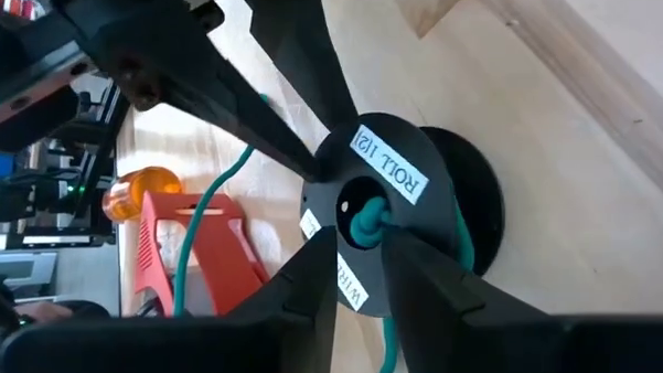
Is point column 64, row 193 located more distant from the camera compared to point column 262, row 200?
Yep.
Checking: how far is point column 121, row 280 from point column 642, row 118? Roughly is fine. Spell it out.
Twenty-one inches.
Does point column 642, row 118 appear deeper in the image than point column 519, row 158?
Nope.
